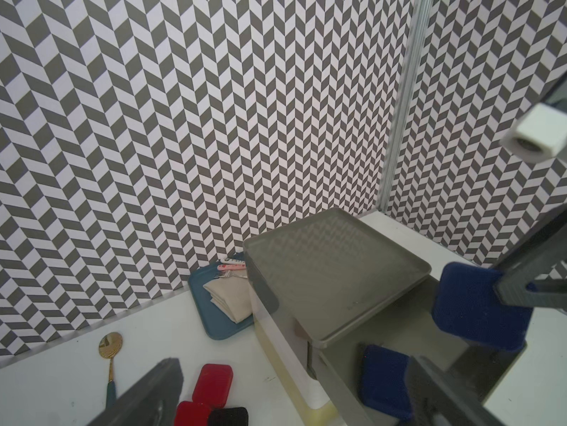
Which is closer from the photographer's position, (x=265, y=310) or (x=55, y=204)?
(x=265, y=310)

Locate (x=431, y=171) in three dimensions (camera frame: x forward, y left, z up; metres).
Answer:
(0.772, -0.469, 0.121)

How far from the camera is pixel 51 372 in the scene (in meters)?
0.423

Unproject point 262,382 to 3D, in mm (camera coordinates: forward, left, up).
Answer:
(401, 38, -278)

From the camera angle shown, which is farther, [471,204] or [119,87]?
[471,204]

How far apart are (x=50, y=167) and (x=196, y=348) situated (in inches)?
15.42

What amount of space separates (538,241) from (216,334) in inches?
19.04

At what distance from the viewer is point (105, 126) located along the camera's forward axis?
41.1 cm

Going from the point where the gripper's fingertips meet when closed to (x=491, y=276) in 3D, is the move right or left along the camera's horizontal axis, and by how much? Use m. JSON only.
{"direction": "right", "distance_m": 0.157}

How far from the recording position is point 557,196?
540 millimetres

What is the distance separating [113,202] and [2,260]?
19.0cm

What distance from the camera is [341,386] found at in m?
0.222

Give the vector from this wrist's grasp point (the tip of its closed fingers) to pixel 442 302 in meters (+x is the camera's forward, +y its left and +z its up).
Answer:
(0.104, -0.133, -0.014)

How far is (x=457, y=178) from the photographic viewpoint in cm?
71.0

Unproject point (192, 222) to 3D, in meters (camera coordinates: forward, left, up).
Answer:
(0.565, 0.217, -0.023)

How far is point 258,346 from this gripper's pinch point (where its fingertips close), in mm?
415

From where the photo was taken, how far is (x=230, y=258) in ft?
2.073

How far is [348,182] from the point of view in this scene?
0.816m

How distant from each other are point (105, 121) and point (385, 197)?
0.883 meters

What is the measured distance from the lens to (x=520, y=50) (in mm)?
536

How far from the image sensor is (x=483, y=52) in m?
0.590

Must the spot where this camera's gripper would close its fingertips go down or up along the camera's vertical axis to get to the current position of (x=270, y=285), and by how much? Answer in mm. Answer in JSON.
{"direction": "down", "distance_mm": 33}

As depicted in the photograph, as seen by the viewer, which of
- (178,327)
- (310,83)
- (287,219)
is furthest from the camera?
(287,219)

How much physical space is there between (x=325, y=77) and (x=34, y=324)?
0.817m

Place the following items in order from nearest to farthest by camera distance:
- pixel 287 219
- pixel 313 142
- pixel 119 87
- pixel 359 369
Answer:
pixel 359 369 < pixel 119 87 < pixel 313 142 < pixel 287 219

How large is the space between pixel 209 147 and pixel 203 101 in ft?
0.283

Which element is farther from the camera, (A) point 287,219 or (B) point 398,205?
(B) point 398,205
